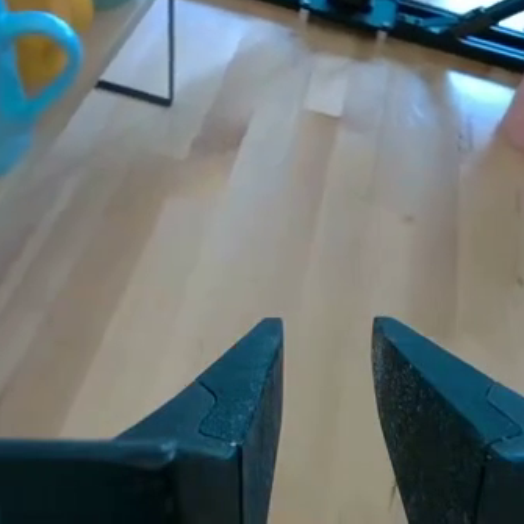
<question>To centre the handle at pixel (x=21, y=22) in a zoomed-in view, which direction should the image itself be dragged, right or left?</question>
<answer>right</answer>
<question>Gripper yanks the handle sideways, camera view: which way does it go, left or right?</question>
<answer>right</answer>
